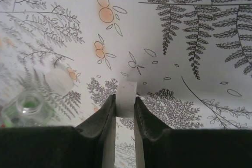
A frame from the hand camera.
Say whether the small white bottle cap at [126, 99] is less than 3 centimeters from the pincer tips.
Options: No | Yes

Yes

